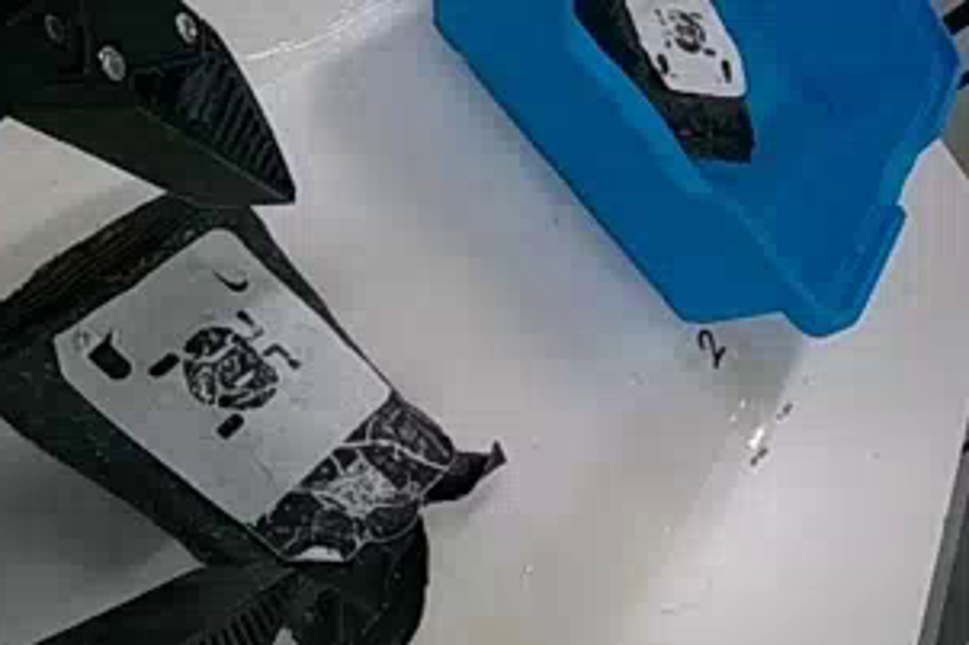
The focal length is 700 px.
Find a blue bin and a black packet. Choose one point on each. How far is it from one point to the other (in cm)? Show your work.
Blue bin: pixel (813, 235), depth ~ 34.1 cm
Black packet: pixel (165, 328), depth ~ 17.5 cm
Gap in the image plane ~ 23.5 cm
Depth gap = 34.1 - 17.5 = 16.6 cm
Straight-line distance = sqrt(gap in the image plane**2 + depth gap**2) = sqrt(23.5**2 + 16.6**2) = 28.8 cm
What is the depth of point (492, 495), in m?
0.25
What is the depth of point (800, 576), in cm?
33.1
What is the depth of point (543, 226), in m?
0.30
